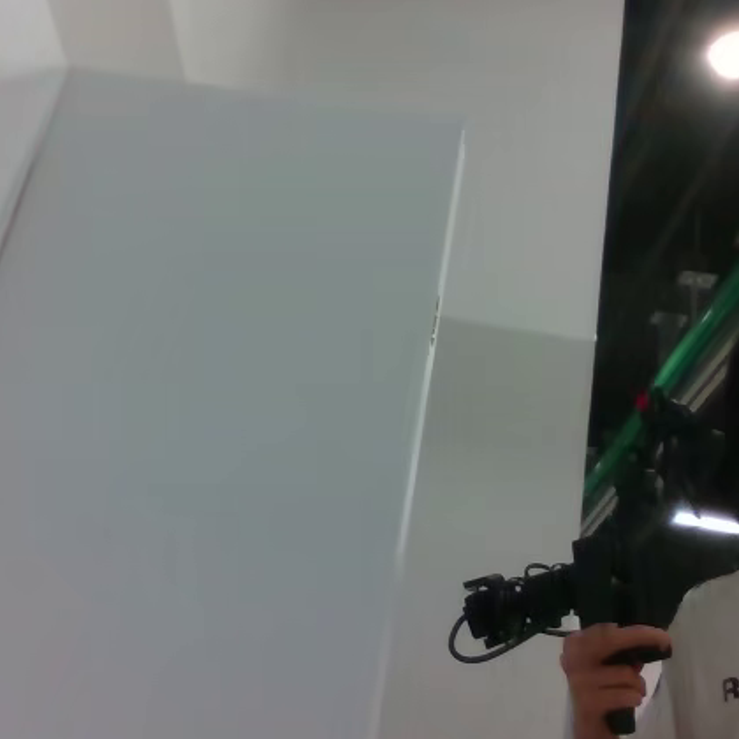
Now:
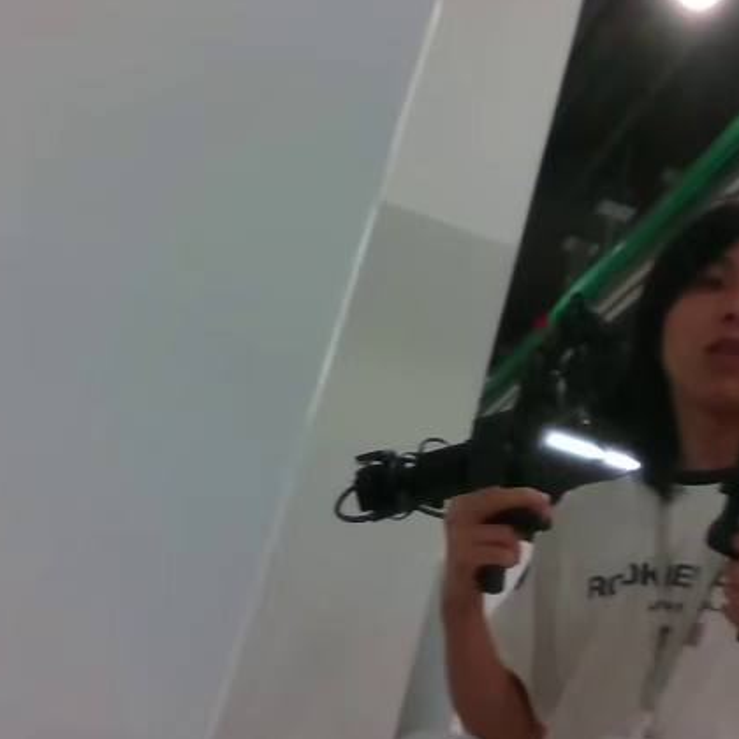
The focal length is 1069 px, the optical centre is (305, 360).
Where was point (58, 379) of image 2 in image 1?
[157, 561]
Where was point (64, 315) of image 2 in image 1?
[155, 499]
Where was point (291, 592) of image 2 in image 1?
[422, 725]
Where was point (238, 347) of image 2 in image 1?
[321, 505]
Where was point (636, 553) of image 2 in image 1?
out of view
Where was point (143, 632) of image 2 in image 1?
out of view
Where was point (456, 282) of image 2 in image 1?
[539, 386]
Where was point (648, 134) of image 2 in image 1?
[715, 201]
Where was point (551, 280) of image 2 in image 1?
[644, 358]
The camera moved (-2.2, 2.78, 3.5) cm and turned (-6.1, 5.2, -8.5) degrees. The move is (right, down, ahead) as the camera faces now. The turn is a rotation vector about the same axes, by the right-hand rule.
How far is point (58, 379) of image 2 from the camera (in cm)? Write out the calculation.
Same point in image 1: (157, 561)
Lens distortion: small
Without the rotation = (157, 561) rotated by (6.1, -5.2, 8.5) degrees = (39, 417)
Disparity in y = 417 − 379 = 38 px
Pixels from centre = 417 − 360 = 57 px
Depth = (focal length × move down − pixels from centre × move ahead) / disparity = (1069 × 2.78 − 57 × 3.5) / 38 = (2971.82 − 199.5) / 38 = 2772.32 / 38 = 73.0 cm
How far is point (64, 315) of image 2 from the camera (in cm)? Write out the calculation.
Same point in image 1: (155, 499)
Lens distortion: small
Without the rotation = (155, 499) rotated by (6.1, -5.2, 8.5) degrees = (45, 355)
Disparity in y = 355 − 315 = 40 px
Pixels from centre = 355 − 360 = -5 px
Depth = (focal length × move down − pixels from centre × move ahead) / disparity = (1069 × 2.78 − (-5) × 3.5) / 40 = (2971.82 − (-17.5)) / 40 = 2989.32 / 40 = 74.7 cm
